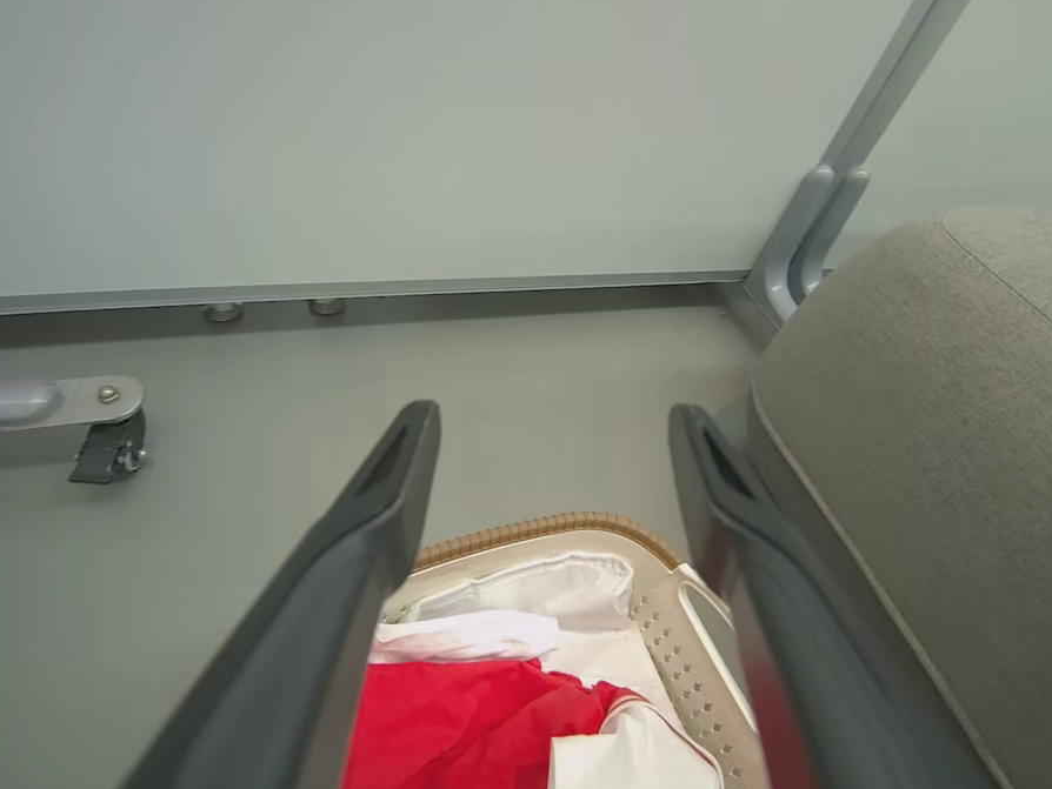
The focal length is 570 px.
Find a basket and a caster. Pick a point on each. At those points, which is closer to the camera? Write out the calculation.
Basket: pixel (711, 706), depth ≈ 36.3 cm
Caster: pixel (110, 459), depth ≈ 43.6 cm
Depths: 36.3 < 43.6
Answer: basket
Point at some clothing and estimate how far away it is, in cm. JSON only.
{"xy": [460, 723], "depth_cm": 34.3}
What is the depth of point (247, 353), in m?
0.596
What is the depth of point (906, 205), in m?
0.791
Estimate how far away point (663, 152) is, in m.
0.590
